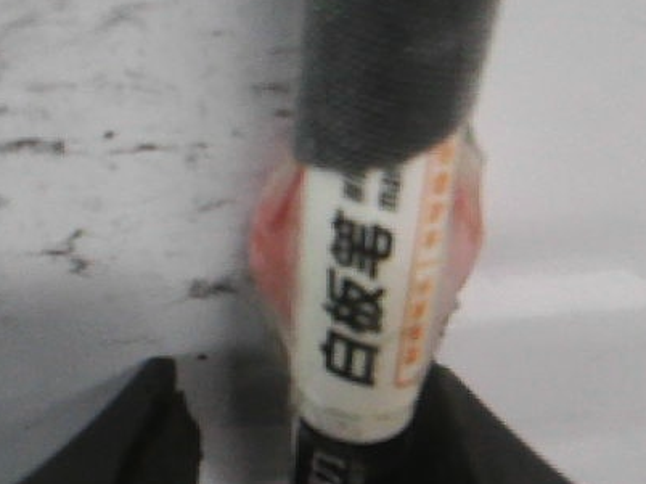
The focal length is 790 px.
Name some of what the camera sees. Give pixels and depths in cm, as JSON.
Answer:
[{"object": "marker", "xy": [372, 325], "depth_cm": 8.4}]

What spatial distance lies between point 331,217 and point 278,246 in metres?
0.013

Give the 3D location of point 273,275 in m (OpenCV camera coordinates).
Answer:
(-0.006, 0.004, 0.093)

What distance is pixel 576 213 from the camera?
0.360 feet

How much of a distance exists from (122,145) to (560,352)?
72mm

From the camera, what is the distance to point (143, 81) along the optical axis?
9.6cm

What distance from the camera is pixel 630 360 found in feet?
0.409

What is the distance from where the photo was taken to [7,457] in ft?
0.419

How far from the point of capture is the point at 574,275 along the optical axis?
4.53 inches

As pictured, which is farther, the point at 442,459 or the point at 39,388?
the point at 39,388

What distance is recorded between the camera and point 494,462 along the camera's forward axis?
0.278 ft

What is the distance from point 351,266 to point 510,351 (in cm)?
5.1

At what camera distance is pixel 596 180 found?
107mm

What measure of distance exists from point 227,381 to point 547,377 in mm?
50

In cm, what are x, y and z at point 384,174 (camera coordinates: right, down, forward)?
(0.6, -0.6, 7.4)

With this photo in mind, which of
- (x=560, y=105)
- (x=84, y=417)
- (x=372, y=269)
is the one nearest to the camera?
(x=372, y=269)

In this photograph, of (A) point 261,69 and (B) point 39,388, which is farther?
(B) point 39,388

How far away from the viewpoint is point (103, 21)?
9.2cm
